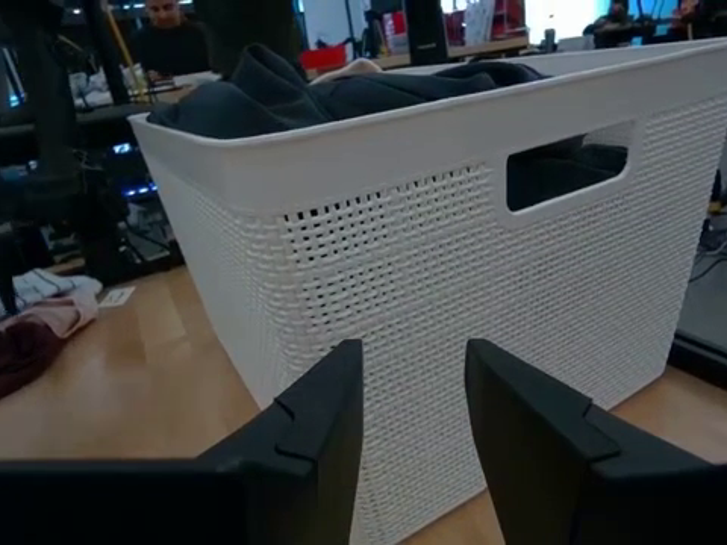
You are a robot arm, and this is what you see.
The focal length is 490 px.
Question: is the surface at (x=602, y=270) closer than 58 cm to the camera
Return a boolean.
Answer: True

Question: is the surface at (x=305, y=412) closer than 2.8 cm to the camera
Return a boolean.
Answer: False

Question: is the surface at (x=433, y=200) closer than 10 cm to the camera
Return a boolean.
Answer: False

Question: is the surface at (x=553, y=297) closer than 59 cm to the camera
Return a boolean.
Answer: True

Question: is the surface at (x=633, y=358) closer than 20 cm to the camera
Return a boolean.
Answer: False

Question: is the surface at (x=265, y=126) closer than 10 cm to the camera
Return a boolean.
Answer: False

Question: The surface at (x=262, y=480) is how far from the camera, in centimetres?
Answer: 3.8 cm.

